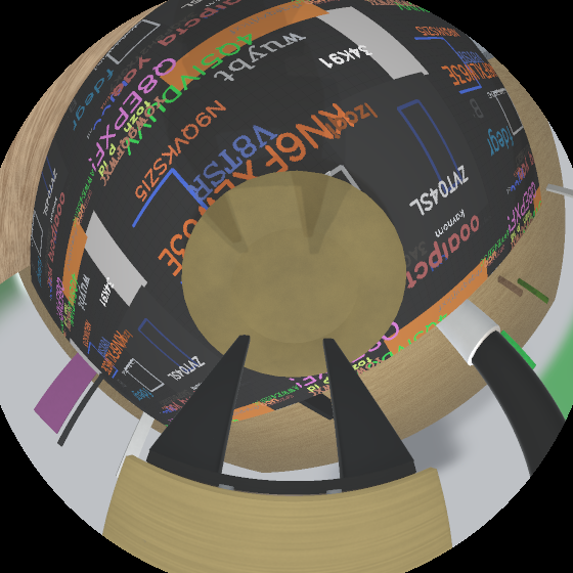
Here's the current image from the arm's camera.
What's the forward offset of the plate at 294,271 from the fingertips along the tool axis? 5.7 cm
What's the left-right separation from the fingertips to the plate at 294,271? Right 0.5 cm
Sideways, where's the point at 380,191 compared to the fingertips? Right 7.5 cm
Does the point at 271,312 lie closer than 3 cm to the tips of the claw? Answer yes or no. No
How far sideways must you move the gripper to be aligned with the point at 266,130? Left 1.7 cm
